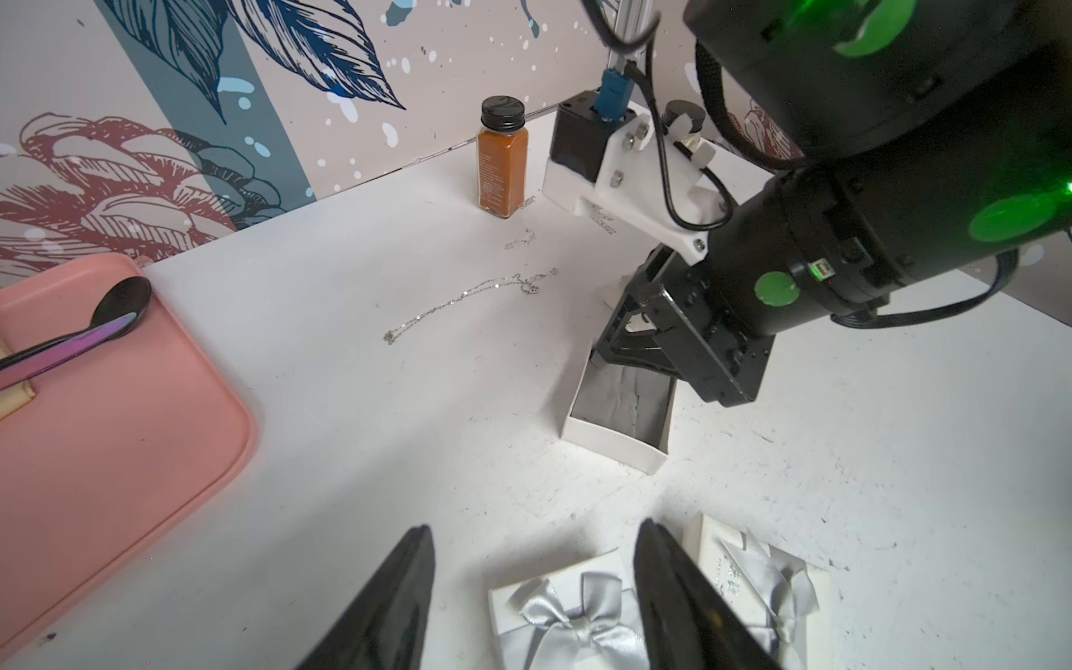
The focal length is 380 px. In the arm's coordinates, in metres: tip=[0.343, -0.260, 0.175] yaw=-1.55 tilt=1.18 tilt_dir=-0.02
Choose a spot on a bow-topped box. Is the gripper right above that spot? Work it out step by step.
Bow-topped box: at (566, 614)
Where the gripper would land: (513, 606)
Error right in the picture: about 0.027 m
Error up in the picture: about -0.003 m
Picture right, in the arm's axes = (cos(yaw), sin(yaw)) = (cos(-1.55), sin(-1.55)) = (0.021, -1.000)
Picture up, in the arm's axes = (-sin(yaw), cos(yaw)) = (1.000, 0.021)
Move = error right * picture right + error up * picture up = 0.027 * (0.021, -1.000) + (-0.003) * (1.000, 0.021) = (-0.002, -0.027) m
Goal = tip + move = (0.343, -0.260) + (-0.002, -0.027) = (0.341, -0.287) m
Distance to move = sqrt((-0.002)^2 + (-0.027)^2) = 0.027 m
Lined up (within 0.02 m)? 0.027 >= 0.02, so no
